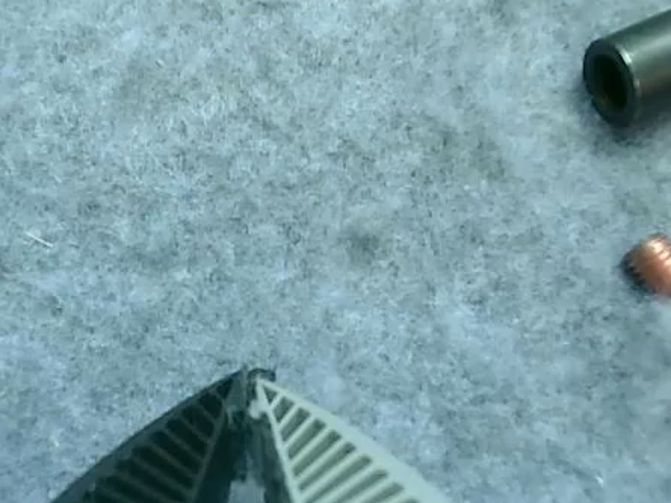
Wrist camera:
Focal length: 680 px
depth from camera for point (95, 351)
(Unit: centimeters) Leave out the unit.
13.6
Which is closer to the camera if you compare point (163, 330) and point (289, 478)?
point (289, 478)
Point (431, 500) — depth in centimeters? Leave out the unit.
9.1
Depth to point (168, 402), please. (Unit: centimeters) Leave out the unit.
13.5
distance from camera to point (582, 12) in centimeters? Leave out the unit.
14.7
For this image, determine the depth of point (575, 398). (Unit: centimeters) Leave out the unit.
13.5
